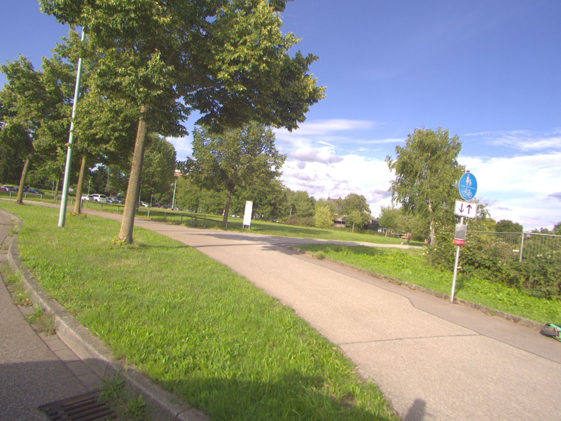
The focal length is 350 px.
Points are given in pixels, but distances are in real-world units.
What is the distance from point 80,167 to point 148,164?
1385 cm

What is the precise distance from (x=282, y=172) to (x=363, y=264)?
1197 centimetres

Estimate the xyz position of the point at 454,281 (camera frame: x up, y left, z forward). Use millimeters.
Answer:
(-2137, -5400, 10669)

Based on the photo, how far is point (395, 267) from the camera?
40.0 feet

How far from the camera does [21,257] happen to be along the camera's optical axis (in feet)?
22.1

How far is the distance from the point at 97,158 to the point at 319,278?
50.9 feet

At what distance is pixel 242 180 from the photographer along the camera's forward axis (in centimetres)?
2325

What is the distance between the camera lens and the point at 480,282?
1144cm

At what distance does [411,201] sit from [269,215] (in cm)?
2628

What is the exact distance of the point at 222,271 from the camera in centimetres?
827

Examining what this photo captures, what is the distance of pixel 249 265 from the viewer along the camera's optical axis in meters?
9.43

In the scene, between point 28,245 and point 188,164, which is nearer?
point 28,245

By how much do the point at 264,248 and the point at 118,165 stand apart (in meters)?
9.60

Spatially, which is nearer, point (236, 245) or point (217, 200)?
point (236, 245)

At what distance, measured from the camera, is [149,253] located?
932 cm

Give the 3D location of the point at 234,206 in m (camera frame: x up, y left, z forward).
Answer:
(0.62, 7.38, 55.19)

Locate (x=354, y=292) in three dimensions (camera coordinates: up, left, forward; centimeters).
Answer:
(-171, -161, 748)

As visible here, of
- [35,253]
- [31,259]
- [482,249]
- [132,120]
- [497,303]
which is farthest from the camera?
[482,249]

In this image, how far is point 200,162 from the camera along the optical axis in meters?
22.1

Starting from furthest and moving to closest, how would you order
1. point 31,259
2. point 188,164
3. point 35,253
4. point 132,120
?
point 188,164, point 132,120, point 35,253, point 31,259

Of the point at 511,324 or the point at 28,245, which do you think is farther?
the point at 28,245

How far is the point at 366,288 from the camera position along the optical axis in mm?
8133

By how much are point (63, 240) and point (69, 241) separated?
34cm
